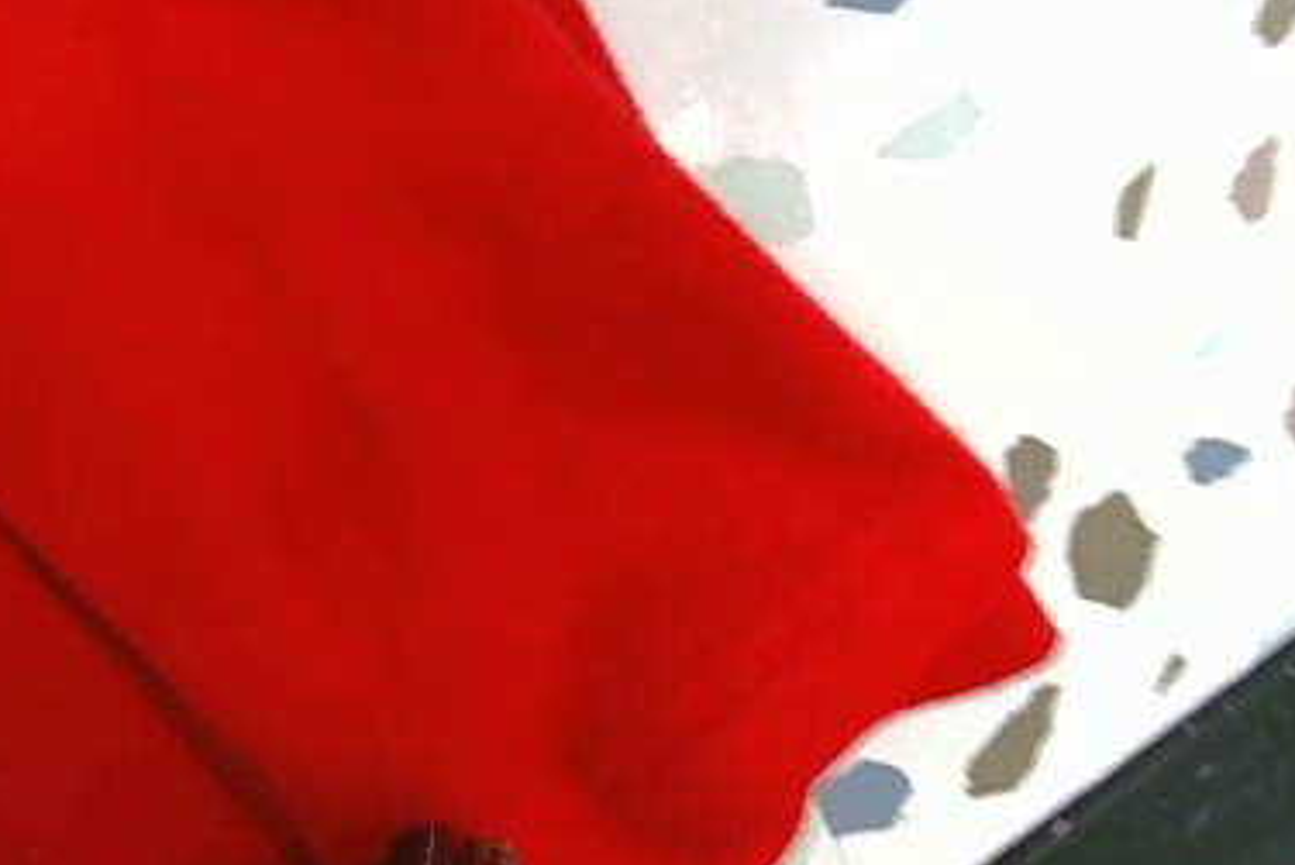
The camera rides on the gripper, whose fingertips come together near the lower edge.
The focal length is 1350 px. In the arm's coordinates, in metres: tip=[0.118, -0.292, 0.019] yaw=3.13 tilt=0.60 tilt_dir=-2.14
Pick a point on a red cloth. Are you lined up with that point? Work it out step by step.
Red cloth: at (49, 256)
Going straight down, the gripper lands at: (425, 816)
Offset right in the image ≈ -0.036 m
Offset up in the image ≈ 0.064 m
Image right, in the arm's axes = (cos(yaw), sin(yaw)) = (cos(3.13), sin(3.13)) = (-1.000, 0.012)
Image up, in the arm's axes = (-sin(yaw), cos(yaw)) = (-0.012, -1.000)
Move = offset right * image right + offset up * image up = -0.036 * (-1.000, 0.012) + 0.064 * (-0.012, -1.000) = (0.035, -0.064) m
Goal = tip + move = (0.118, -0.292) + (0.035, -0.064) = (0.153, -0.356) m
Distance to move = sqrt(0.035^2 + (-0.064)^2) = 0.073 m
Lined up (within 0.02 m)? 0.073 >= 0.02, so no
